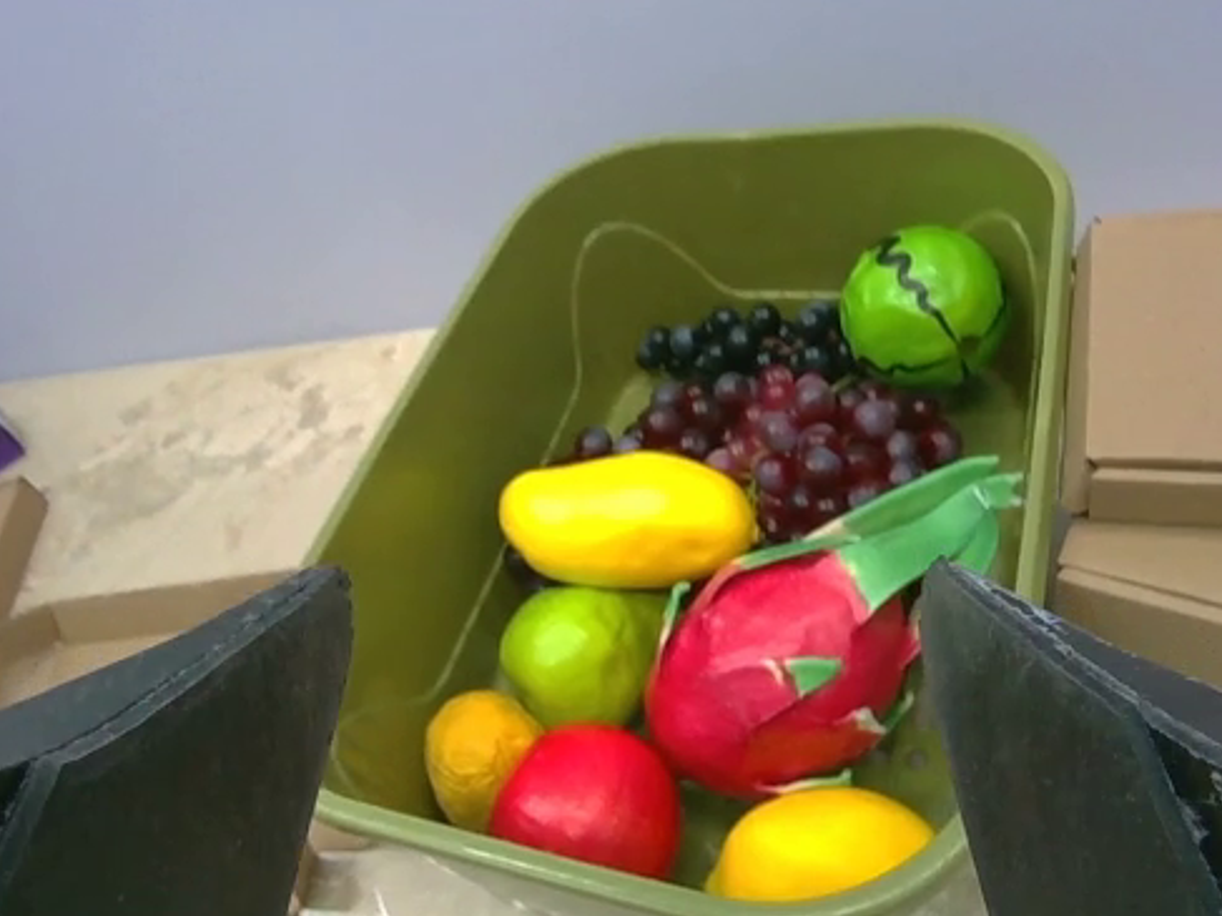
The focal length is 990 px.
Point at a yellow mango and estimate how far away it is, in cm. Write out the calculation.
Pixel: (638, 518)
Opposite edges: (500, 520), (754, 520)
Span in pixels = 754 - 500 = 254 px
Real span ≈ 11.6 cm
Depth = focal length · real span / span in pixels = 990 · 11.6 / 254 = 45.2 cm
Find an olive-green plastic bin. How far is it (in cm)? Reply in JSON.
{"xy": [666, 229], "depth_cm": 56.1}
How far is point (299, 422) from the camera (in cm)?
73.6
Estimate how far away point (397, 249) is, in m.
0.714
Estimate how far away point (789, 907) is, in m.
0.263
